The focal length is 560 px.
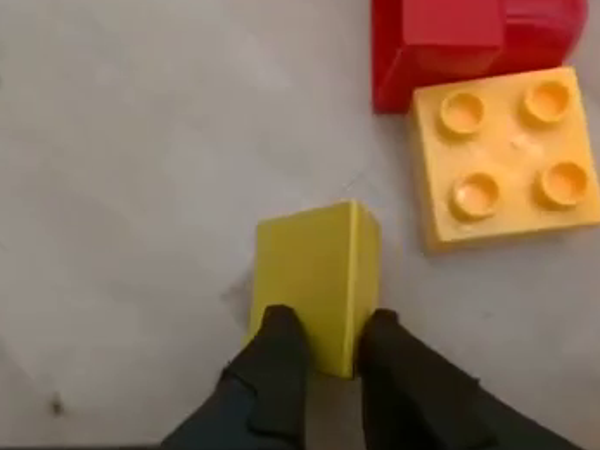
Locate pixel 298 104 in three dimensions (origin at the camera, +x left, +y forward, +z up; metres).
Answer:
(0.000, 0.105, 0.022)

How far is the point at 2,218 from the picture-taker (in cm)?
10.5

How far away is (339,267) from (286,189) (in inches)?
0.75

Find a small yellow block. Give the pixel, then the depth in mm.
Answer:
(320, 269), 95 mm

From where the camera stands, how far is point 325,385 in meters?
0.101

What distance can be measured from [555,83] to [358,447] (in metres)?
0.070

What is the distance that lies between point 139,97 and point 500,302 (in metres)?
0.076

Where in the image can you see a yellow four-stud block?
[509,154]

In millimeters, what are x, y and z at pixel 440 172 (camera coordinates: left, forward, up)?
(-23, 94, 9)

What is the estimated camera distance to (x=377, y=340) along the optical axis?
0.089 m

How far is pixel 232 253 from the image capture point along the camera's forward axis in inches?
4.04

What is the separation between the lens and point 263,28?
0.106 meters

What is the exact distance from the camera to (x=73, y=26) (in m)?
0.108

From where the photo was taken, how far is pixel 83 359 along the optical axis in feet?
0.334

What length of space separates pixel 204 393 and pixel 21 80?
70mm

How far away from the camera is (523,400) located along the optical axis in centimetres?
9.7
